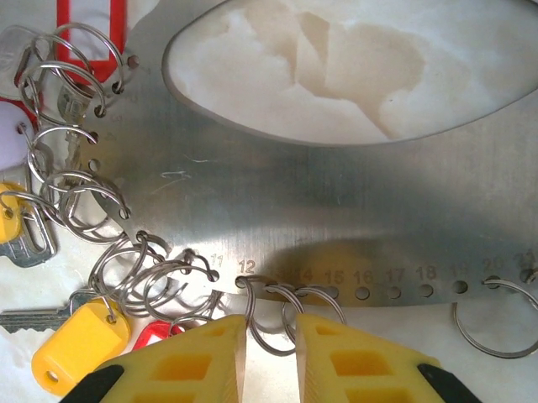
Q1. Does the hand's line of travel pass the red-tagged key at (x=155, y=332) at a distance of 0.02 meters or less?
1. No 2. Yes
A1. 1

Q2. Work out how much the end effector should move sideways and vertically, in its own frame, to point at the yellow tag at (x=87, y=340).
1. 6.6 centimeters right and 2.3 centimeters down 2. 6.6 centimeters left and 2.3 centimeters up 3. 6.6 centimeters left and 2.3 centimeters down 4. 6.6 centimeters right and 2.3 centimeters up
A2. 3

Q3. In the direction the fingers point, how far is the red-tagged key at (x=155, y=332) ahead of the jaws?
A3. 1.7 centimeters.

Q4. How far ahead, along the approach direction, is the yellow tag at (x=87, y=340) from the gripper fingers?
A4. 1.7 centimeters.

